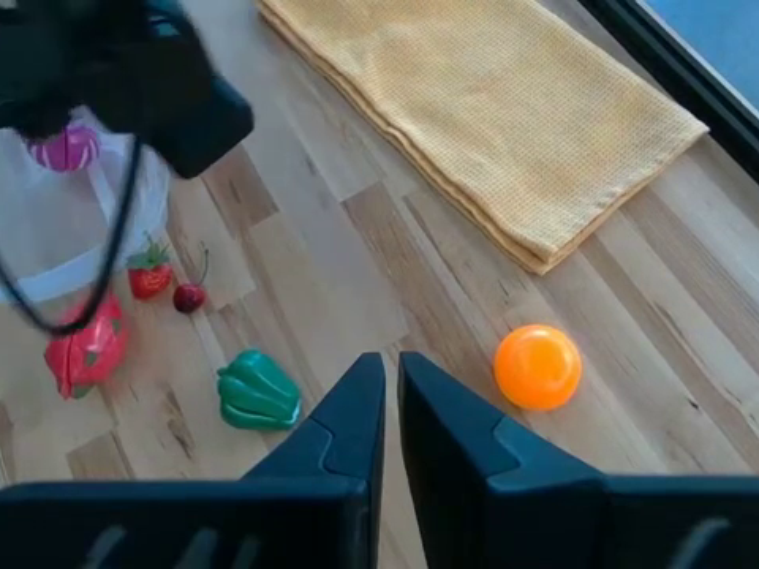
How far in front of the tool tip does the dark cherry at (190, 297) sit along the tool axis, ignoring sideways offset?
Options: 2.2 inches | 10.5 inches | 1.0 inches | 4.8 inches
10.5 inches
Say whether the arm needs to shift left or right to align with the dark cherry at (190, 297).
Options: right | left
left
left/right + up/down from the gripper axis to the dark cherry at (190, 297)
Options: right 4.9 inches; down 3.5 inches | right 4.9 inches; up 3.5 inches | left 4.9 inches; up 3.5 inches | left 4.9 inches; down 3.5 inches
left 4.9 inches; down 3.5 inches
